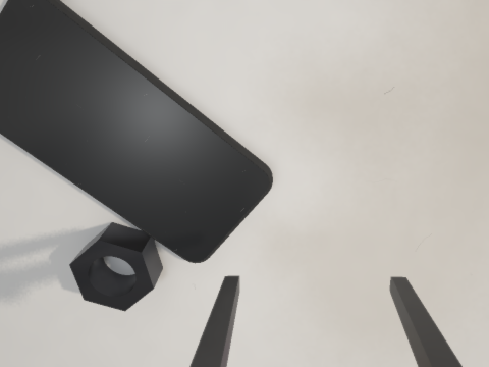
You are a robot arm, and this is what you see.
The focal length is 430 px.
Measured at the fingertips, my distance to the nut is 14.2 centimeters.
The phone is at a depth of 21.0 centimeters.
In the gripper's forward direction, the gap from the tips to pixel (117, 48) measures 7.9 centimeters.
